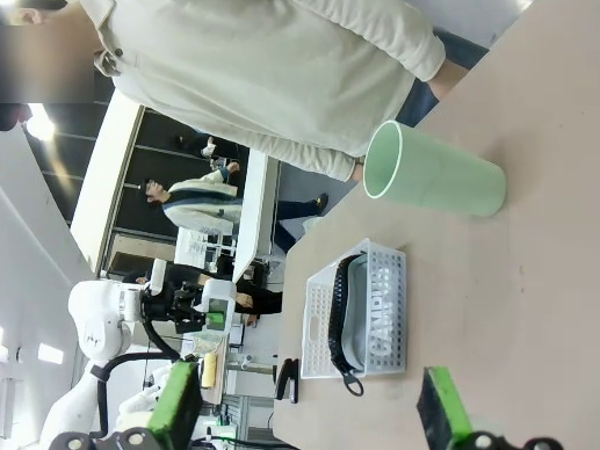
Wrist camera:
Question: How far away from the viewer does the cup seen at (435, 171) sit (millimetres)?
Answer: Approx. 424 mm

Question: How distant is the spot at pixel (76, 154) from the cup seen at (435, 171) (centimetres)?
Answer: Approx. 533.6 cm

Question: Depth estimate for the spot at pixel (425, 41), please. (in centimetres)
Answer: Approx. 60.6 cm

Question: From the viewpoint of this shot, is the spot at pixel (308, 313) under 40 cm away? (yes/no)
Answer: No

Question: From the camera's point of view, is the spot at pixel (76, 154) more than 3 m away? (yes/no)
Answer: Yes

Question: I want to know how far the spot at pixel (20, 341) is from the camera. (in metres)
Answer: Approx. 2.967 m

